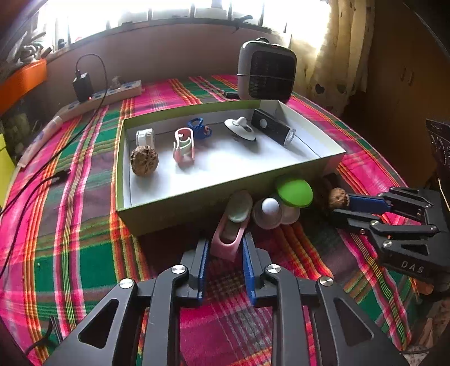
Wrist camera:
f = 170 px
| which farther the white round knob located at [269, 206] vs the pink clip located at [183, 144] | The pink clip. |
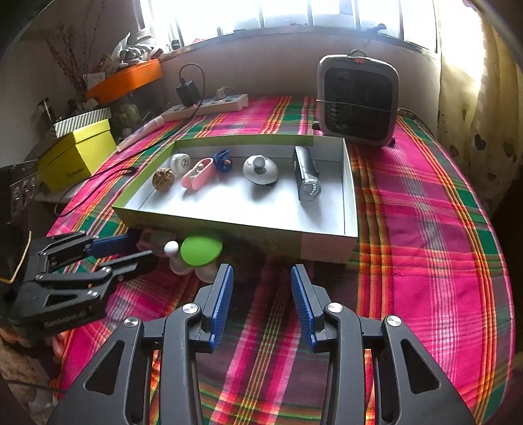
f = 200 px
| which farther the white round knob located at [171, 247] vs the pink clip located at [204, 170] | The pink clip. |
